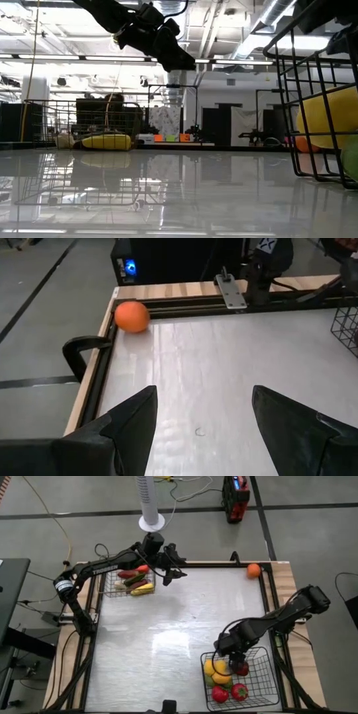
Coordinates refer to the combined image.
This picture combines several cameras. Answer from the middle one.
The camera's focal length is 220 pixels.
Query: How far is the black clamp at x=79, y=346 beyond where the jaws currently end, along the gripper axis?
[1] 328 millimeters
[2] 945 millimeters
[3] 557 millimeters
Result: 1
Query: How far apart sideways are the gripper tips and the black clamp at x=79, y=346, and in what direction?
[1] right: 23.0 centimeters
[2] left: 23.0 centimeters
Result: 2
